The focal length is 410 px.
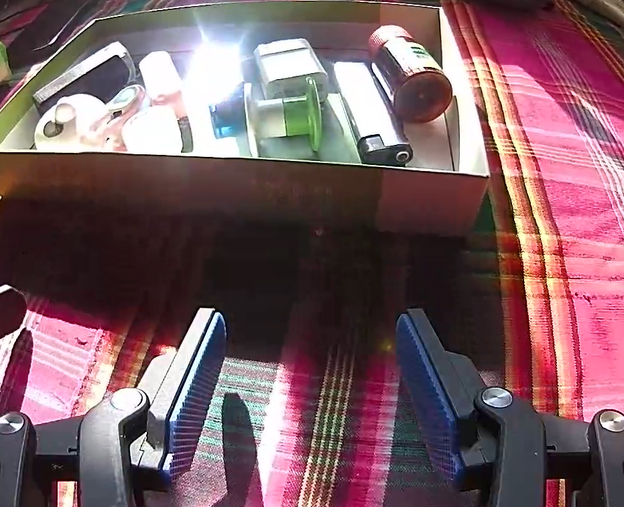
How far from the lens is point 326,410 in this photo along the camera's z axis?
123mm

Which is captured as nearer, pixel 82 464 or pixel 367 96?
pixel 82 464

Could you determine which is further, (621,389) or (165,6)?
(165,6)

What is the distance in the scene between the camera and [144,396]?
0.08 meters

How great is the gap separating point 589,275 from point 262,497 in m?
0.15

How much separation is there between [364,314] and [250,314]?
0.129ft

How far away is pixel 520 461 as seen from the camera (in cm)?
6.1

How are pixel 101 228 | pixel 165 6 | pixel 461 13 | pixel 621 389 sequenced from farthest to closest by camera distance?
1. pixel 165 6
2. pixel 461 13
3. pixel 101 228
4. pixel 621 389

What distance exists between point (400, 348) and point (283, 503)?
0.06 metres

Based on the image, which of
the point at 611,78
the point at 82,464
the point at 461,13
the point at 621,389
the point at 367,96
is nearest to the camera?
the point at 82,464

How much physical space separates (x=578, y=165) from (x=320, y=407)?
17.2 cm

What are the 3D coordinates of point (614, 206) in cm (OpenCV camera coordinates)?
(14.8, -1.9, 16.1)

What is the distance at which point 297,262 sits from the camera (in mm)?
154

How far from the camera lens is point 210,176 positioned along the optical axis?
0.472 feet

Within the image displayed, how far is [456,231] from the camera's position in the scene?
0.15 m

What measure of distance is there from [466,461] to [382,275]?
87 millimetres

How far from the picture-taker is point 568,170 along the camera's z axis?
0.576 feet

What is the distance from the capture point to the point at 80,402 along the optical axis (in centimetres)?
12.3

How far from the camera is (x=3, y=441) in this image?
0.06 m

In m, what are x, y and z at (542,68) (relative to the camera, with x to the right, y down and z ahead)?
(0.162, -0.125, 0.234)

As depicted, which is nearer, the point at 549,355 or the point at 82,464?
the point at 82,464

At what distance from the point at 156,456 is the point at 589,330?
0.15m

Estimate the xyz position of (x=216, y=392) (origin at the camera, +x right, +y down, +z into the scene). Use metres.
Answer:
(-0.031, 0.046, 0.127)
